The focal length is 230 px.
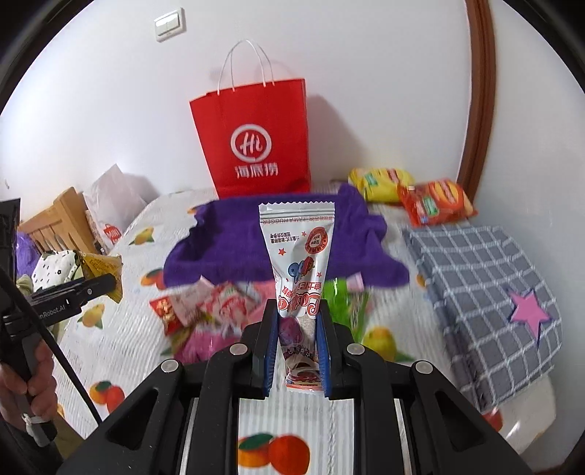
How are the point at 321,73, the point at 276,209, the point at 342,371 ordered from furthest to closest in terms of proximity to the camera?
the point at 321,73 → the point at 276,209 → the point at 342,371

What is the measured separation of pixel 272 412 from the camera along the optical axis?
0.196 metres

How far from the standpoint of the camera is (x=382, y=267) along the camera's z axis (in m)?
0.305

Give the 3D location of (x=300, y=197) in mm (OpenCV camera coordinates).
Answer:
(7, -110, 466)

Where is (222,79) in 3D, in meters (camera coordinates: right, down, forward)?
(-0.183, -0.417, 0.411)

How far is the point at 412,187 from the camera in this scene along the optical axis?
1.396 ft

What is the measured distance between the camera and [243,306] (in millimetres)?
297

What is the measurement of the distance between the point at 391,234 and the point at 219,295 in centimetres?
32.2

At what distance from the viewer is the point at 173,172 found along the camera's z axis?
23.22 inches

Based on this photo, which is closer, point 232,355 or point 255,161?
point 232,355

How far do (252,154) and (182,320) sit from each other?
346 millimetres

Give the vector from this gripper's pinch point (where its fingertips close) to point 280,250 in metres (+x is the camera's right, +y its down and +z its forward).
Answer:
(-0.008, -0.036, -0.033)

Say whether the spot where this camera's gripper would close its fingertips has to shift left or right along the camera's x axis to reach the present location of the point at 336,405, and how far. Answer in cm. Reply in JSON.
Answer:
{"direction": "right", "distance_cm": 4.1}

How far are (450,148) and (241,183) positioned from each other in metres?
0.588

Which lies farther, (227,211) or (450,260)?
(227,211)

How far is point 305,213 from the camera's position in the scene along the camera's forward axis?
0.309 ft

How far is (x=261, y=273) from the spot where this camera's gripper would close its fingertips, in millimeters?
202

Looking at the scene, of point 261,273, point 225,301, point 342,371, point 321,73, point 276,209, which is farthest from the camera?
point 321,73

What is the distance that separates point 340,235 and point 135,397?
38.4cm

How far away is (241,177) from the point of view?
0.480 meters

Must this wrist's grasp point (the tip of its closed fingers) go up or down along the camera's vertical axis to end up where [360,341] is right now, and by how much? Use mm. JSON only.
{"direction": "down", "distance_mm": 78}

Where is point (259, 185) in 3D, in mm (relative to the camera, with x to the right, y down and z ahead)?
(-86, -146, 493)

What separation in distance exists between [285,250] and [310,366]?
59 mm

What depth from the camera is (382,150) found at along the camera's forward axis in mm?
530

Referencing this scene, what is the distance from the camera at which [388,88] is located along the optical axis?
1.351 ft

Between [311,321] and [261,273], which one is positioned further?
[261,273]

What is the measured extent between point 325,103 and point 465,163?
44.2cm
